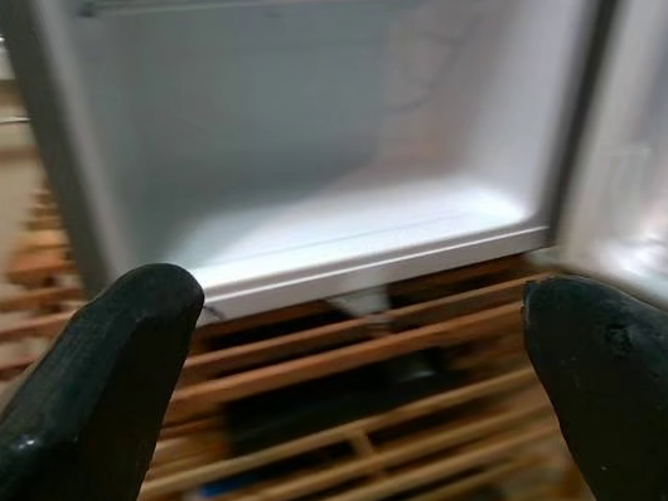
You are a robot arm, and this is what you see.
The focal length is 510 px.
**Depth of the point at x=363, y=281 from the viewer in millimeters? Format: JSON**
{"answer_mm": 426}

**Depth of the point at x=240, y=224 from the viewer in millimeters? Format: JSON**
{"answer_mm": 459}

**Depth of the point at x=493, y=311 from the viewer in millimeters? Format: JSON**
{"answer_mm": 465}

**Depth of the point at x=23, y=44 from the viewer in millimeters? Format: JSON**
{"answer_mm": 281}

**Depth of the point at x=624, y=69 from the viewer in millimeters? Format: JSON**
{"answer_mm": 375}

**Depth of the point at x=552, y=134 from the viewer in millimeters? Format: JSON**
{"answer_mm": 448}

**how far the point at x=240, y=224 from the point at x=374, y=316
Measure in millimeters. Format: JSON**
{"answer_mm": 146}

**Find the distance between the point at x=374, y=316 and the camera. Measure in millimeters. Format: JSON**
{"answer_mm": 435}

